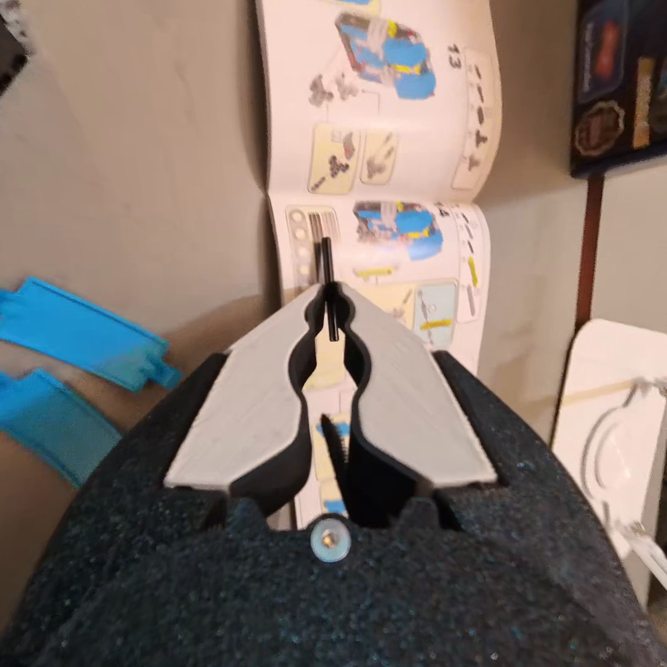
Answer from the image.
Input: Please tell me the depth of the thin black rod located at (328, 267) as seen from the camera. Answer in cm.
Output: 15.5cm
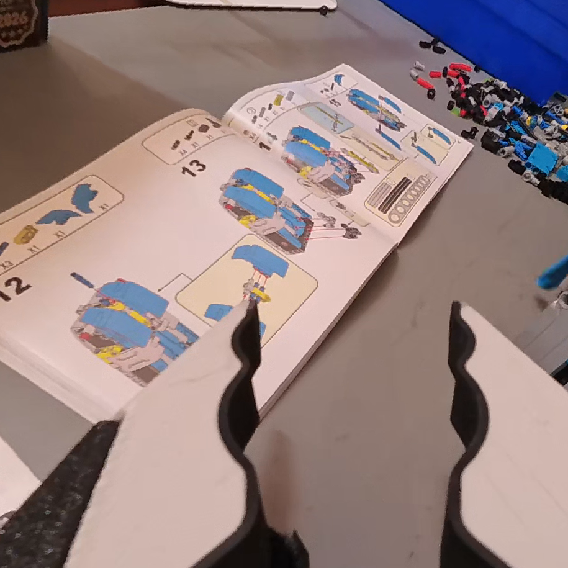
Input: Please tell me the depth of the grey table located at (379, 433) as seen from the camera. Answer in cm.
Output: 19.9cm
